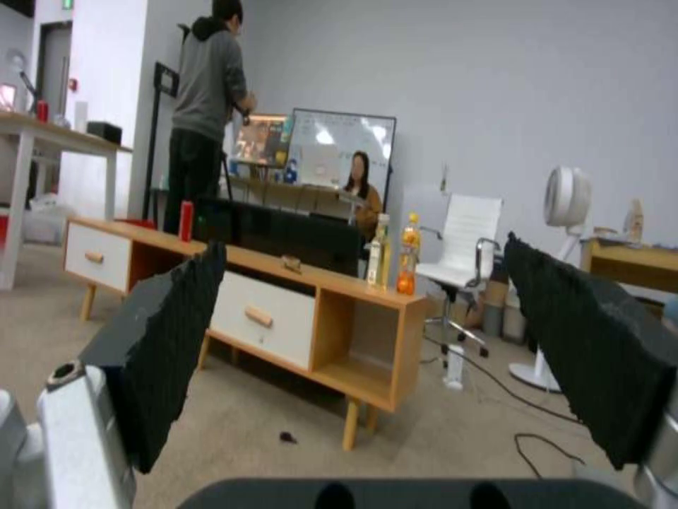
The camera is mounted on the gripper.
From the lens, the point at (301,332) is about 1.16 m away.
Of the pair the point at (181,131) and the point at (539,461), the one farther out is the point at (181,131).
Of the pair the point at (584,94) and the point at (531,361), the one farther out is the point at (584,94).
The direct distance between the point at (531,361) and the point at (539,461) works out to 1.38 m.
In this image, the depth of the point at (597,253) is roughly 2.47 m.
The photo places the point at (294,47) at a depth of 4.82 m.
